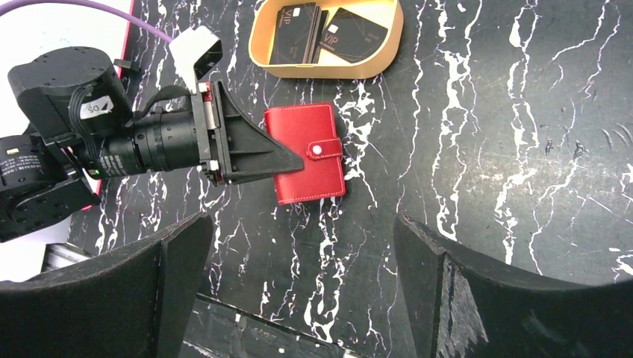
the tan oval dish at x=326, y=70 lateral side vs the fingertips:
right
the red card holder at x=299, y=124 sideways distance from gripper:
0.8 centimeters left
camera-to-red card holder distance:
35.1 centimeters
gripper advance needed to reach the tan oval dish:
25.5 centimeters
